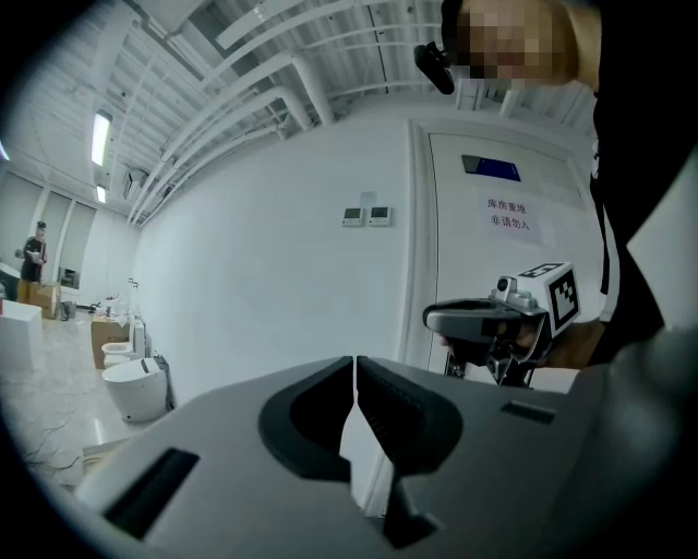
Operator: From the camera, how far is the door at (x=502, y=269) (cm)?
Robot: From the viewpoint of this photo, the door at (x=502, y=269) is 47.6 cm away.
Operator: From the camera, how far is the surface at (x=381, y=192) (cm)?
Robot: From the viewpoint of this photo, the surface at (x=381, y=192) is 64.9 cm away.
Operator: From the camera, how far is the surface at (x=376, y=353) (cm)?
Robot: From the viewpoint of this photo, the surface at (x=376, y=353) is 54.6 cm away.
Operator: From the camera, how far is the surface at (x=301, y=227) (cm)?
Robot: From the viewpoint of this photo, the surface at (x=301, y=227) is 73.2 cm away.
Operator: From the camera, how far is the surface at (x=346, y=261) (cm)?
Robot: From the viewpoint of this photo, the surface at (x=346, y=261) is 64.0 cm away.
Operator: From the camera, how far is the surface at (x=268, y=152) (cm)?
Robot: From the viewpoint of this photo, the surface at (x=268, y=152) is 95.9 cm away.
